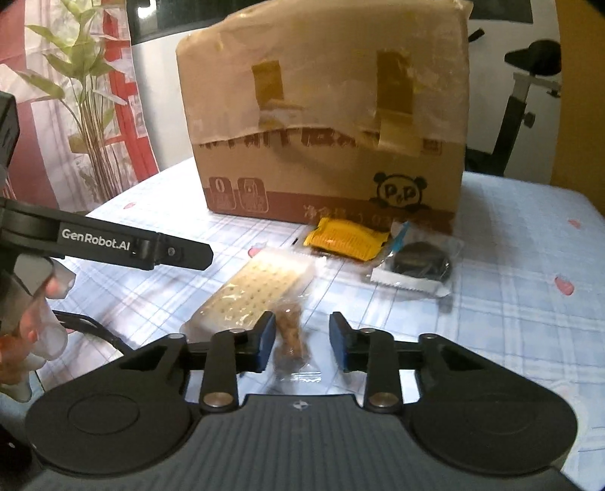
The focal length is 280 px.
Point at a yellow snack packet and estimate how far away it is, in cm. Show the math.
Position in the image: (345, 237)
Opposite edges: (314, 229), (381, 247)
Apparent size = √((381 - 314)² + (247 - 229)²) = 69 px
Physical size ≈ 6.3 cm
Depth = focal length × physical size / apparent size = 280 × 6.3 / 69 = 25.6 cm
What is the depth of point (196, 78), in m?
0.242
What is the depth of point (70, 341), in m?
0.182
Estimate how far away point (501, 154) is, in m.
0.745
